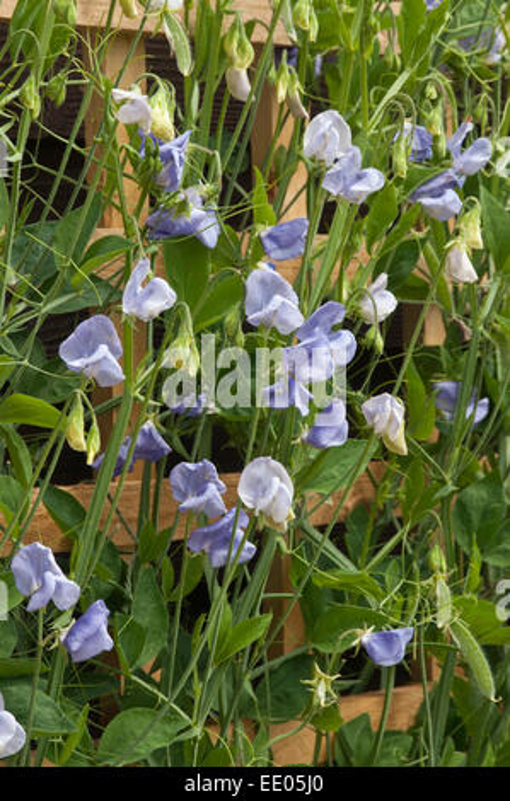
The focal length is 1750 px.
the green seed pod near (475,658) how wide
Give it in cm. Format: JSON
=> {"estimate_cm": 1.2}
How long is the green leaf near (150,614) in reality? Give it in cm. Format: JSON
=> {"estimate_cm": 5.5}
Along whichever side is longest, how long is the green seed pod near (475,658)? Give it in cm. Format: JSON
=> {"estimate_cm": 5.6}
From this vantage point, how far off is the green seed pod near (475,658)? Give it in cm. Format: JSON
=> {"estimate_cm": 112.0}
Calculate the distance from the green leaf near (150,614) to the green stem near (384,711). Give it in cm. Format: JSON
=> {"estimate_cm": 18.7}
